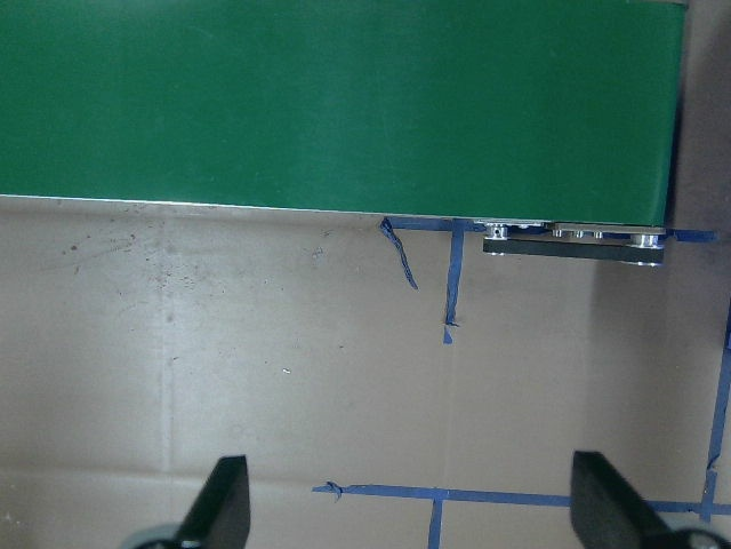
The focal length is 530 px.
- Which one is deeper in the image, the spot at <404, 498> or the spot at <120, 167>?
(a) the spot at <404, 498>
(b) the spot at <120, 167>
- (a)
- Tell me which of the spot at <709, 518> and the spot at <101, 128> is more distant from the lens.
(a) the spot at <101, 128>
(b) the spot at <709, 518>
- (b)
- Find the depth of the spot at <318, 245>.
(a) 860 mm
(b) 453 mm
- (b)
- Tell me how far into the scene the spot at <398, 387> sits, measured from the camera.
(a) 2254 mm
(b) 466 mm
(c) 4957 mm
(d) 1025 mm
- (b)
- From this vantage point, how far off is the spot at <675, 515>?
(a) 130 mm
(b) 902 mm
(c) 473 mm
(d) 248 mm
- (c)
- What's the straight distance from the spot at <318, 245> over to the spot at <675, 515>?
(a) 241 mm
(b) 660 mm
(c) 146 mm
(d) 399 mm
- (d)
